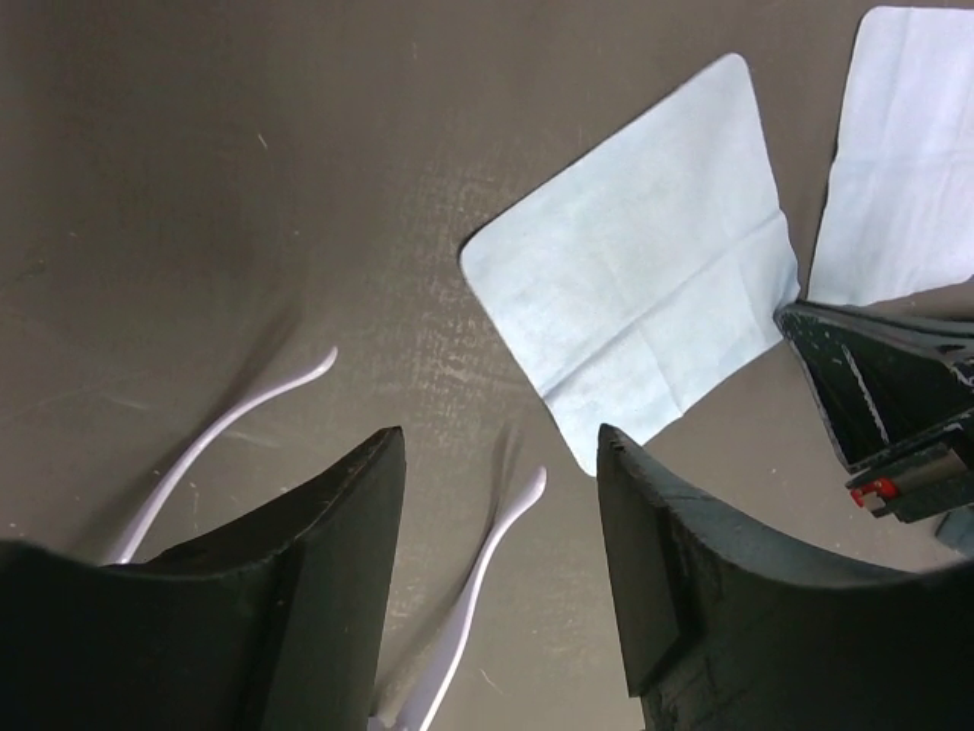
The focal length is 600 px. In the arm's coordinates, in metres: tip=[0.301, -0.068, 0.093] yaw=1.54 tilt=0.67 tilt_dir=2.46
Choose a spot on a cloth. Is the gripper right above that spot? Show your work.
Cloth: pixel (630, 282)
Where the gripper would land: (407, 350)
Gap right in the picture: about 0.097 m
Gap up in the picture: about 0.017 m
Picture right, in the arm's axes = (cos(yaw), sin(yaw)) = (cos(1.54), sin(1.54)) = (0.031, 1.000)
Picture up, in the arm's axes = (-sin(yaw), cos(yaw)) = (-1.000, 0.031)
Move = gap right * picture right + gap up * picture up = 0.097 * (0.031, 1.000) + 0.017 * (-1.000, 0.031) = (-0.014, 0.098) m
Goal = tip + move = (0.301, -0.068) + (-0.014, 0.098) = (0.287, 0.030) m
Distance to move = sqrt((-0.014)^2 + 0.098^2) = 0.099 m
Lined up (within 0.02 m)? 0.099 >= 0.02, so no
